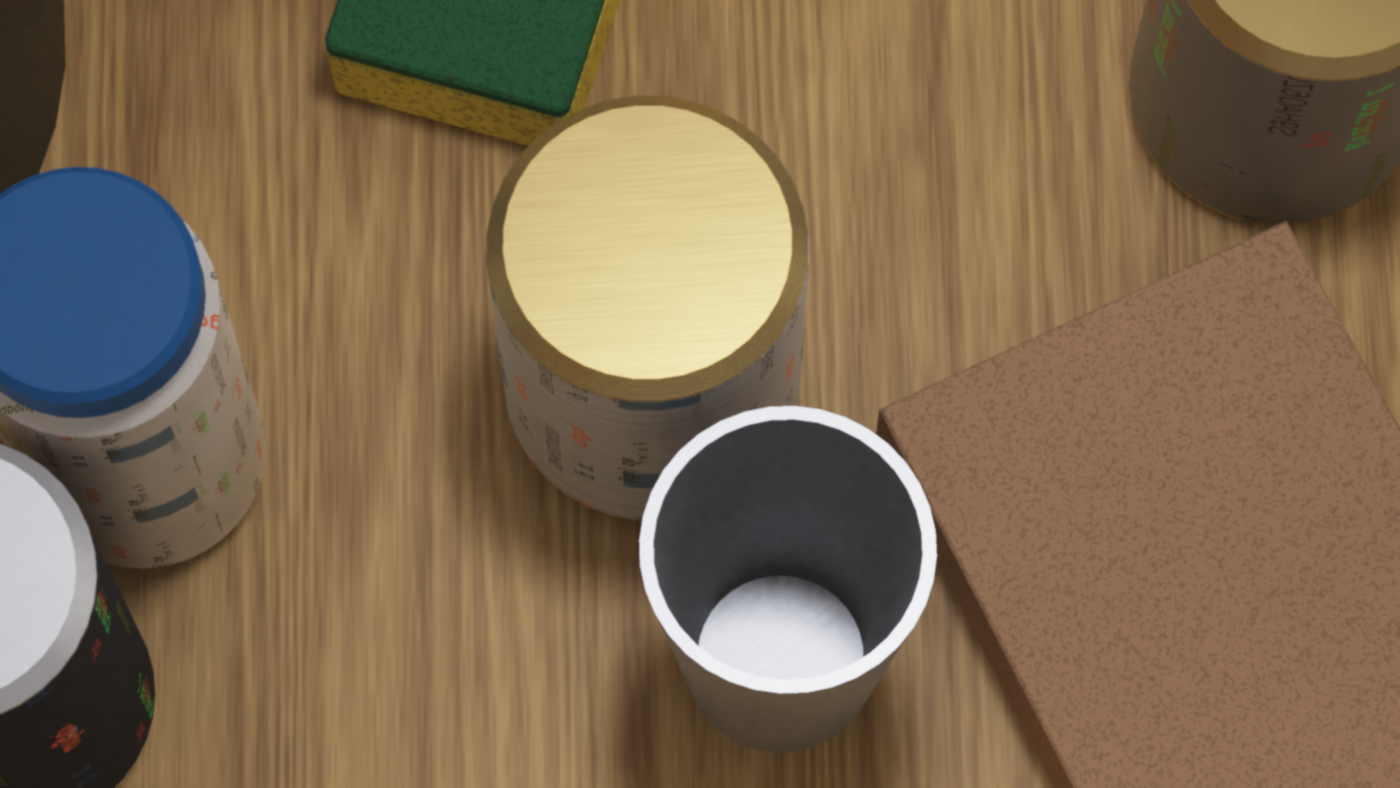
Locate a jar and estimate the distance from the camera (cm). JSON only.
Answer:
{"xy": [124, 365], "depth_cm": 100.2}

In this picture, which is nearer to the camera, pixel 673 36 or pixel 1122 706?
pixel 1122 706

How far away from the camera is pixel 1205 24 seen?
1062 millimetres

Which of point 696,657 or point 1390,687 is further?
point 1390,687

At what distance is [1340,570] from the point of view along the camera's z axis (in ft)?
3.622

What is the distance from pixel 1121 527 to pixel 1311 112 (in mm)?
111

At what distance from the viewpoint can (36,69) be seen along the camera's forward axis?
44.38 inches

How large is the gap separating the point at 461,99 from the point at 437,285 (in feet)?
0.157

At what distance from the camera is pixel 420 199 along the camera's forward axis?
1.162 m

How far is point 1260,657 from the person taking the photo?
3.601 feet

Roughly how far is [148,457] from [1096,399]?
0.235 metres

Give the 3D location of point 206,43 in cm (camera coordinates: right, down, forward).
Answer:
(-12.7, -9.0, 117.4)

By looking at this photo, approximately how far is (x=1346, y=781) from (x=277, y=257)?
0.979 feet

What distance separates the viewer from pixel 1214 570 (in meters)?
1.104

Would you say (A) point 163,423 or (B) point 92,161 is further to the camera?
(B) point 92,161

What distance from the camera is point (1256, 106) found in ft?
3.553

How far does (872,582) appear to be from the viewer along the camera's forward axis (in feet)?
3.586

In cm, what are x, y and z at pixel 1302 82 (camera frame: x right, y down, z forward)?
(14.0, -7.2, 106.1)
